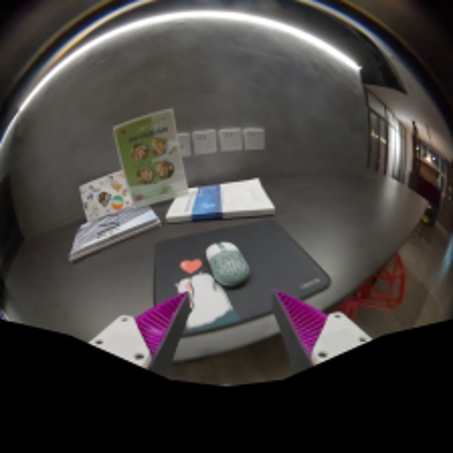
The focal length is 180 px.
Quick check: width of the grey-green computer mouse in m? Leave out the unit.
0.051
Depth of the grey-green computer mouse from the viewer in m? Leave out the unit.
0.282
